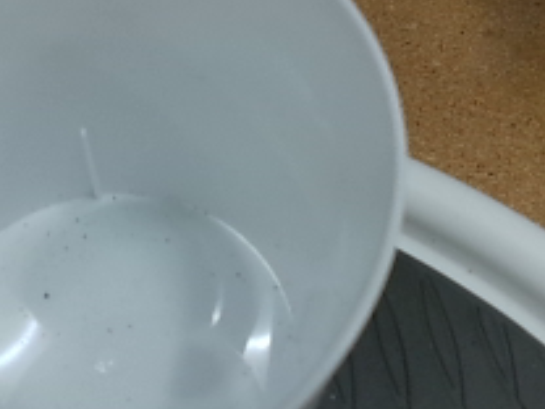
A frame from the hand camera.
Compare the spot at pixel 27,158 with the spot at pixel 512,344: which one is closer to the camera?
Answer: spot at pixel 27,158
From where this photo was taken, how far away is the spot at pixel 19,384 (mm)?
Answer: 130
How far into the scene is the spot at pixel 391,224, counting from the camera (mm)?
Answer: 77
